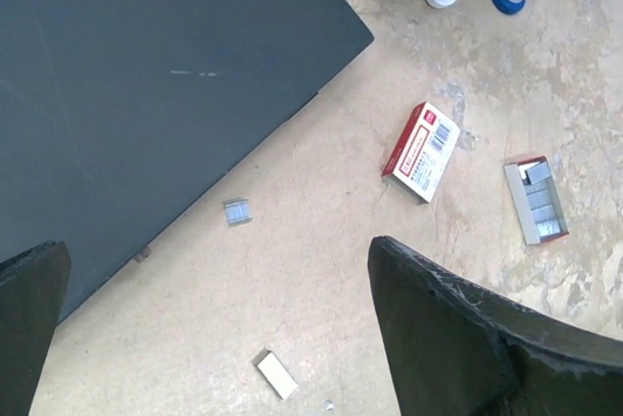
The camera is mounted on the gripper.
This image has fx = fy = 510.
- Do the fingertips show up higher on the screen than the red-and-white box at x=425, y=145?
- No.
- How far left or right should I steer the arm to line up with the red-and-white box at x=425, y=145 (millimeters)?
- From here, 140 mm right.
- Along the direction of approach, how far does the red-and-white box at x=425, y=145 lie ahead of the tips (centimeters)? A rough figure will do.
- 18 cm more.
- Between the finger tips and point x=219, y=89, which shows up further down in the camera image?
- In the camera image, the finger tips appear further down.
